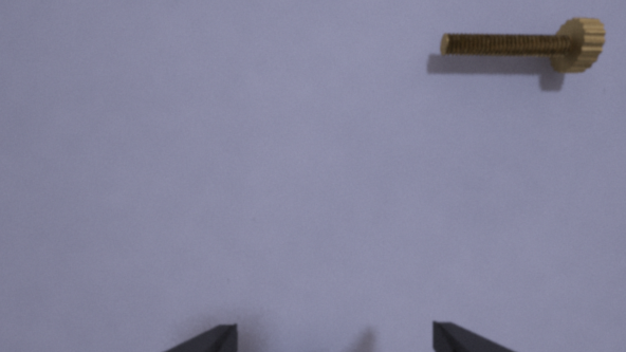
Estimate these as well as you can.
Of pixel x=258, y=170 and pixel x=19, y=286, the fingertips are closer to pixel x=258, y=170.
To be level with the bolt, the gripper must still advance 0.046m.
In the wrist camera image, pointing straight at the bolt requires the gripper to move up.
Laterally, the bolt lies away from the gripper tips by 0.106m to the right.
